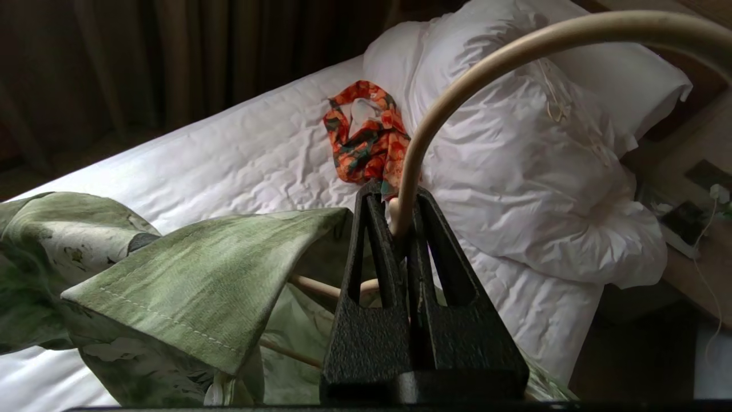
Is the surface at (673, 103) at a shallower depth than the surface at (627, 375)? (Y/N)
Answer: Y.
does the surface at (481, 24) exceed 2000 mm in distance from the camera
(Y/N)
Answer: N.
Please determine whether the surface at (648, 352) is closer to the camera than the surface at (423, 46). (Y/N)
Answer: N.
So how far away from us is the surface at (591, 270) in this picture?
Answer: The surface at (591, 270) lies at roughly 1014 mm from the camera.
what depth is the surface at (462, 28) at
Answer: The z-distance from the camera to the surface at (462, 28) is 1047 mm.
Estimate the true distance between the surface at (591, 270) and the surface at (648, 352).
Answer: Taking depth into account, the surface at (591, 270) and the surface at (648, 352) are 1085 mm apart.
